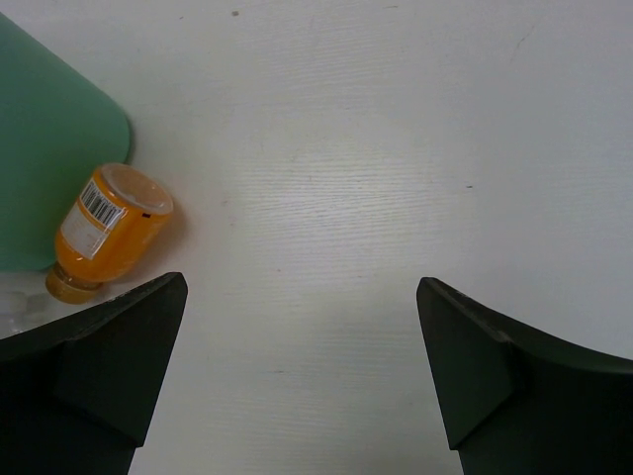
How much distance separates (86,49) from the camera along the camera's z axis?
38.5 cm

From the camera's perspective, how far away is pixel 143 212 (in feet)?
0.937

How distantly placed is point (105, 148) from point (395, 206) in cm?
24.6

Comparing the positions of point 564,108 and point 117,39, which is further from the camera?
point 117,39

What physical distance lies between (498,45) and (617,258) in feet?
0.612

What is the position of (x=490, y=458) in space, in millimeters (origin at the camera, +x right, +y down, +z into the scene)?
(40, 49, 88)

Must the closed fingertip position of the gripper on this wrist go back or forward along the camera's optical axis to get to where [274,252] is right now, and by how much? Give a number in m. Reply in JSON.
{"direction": "forward", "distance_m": 0.173}

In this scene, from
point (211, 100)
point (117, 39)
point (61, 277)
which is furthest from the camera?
point (117, 39)

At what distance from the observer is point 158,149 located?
0.355 m

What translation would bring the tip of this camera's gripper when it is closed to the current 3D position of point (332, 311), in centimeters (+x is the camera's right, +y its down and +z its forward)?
(1.9, 3.7, 15.8)

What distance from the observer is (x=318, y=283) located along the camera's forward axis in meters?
0.312

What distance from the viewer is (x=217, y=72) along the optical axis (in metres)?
0.353

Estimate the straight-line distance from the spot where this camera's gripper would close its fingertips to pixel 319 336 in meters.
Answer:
0.168

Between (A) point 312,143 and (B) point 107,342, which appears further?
(A) point 312,143

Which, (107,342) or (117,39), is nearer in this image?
(107,342)

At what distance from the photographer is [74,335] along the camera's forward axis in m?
0.085

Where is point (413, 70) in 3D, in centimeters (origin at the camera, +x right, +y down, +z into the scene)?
(8.0, -14.3, 31.8)

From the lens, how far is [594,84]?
0.290 metres

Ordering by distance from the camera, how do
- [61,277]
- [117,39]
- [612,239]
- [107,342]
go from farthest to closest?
[117,39]
[61,277]
[612,239]
[107,342]

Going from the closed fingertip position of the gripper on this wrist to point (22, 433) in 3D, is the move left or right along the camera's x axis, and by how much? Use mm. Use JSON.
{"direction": "left", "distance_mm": 47}

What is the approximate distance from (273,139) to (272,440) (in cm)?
24.8

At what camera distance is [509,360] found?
7.8 centimetres

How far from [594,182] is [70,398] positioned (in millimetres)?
335

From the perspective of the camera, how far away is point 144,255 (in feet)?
1.131

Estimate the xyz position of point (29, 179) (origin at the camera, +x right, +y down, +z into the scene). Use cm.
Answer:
(-20.3, -4.5, 27.0)

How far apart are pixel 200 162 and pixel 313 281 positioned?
0.484 ft

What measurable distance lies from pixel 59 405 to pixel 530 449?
0.093 m
